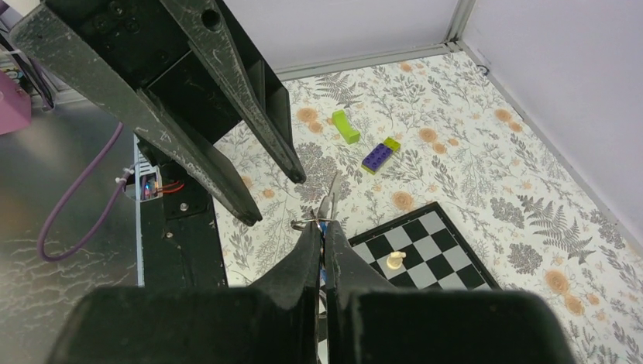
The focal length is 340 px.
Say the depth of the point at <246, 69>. 18.2 centimeters
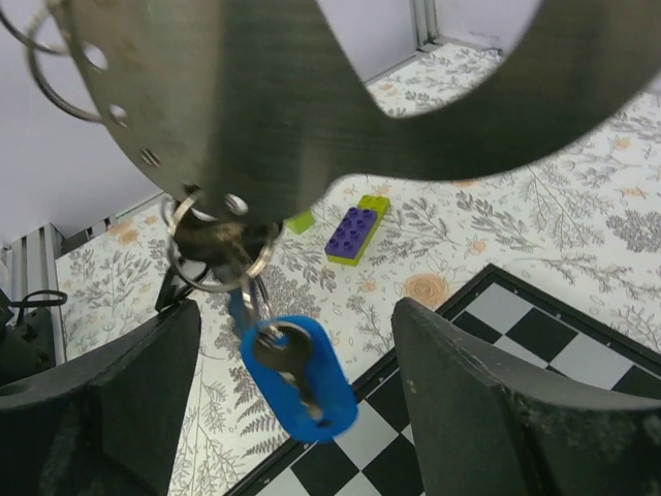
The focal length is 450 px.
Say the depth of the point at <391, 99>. 67.0 centimeters
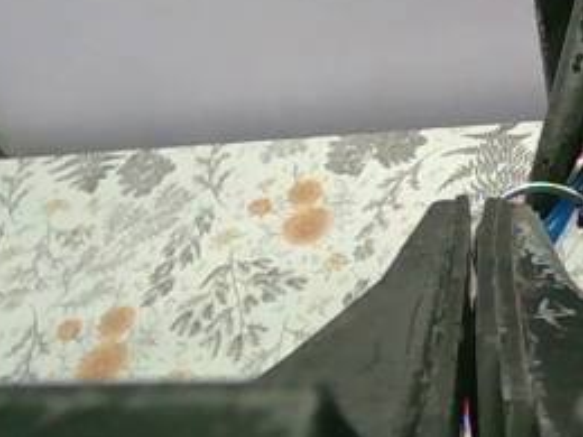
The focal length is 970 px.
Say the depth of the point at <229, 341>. 73.8 centimeters
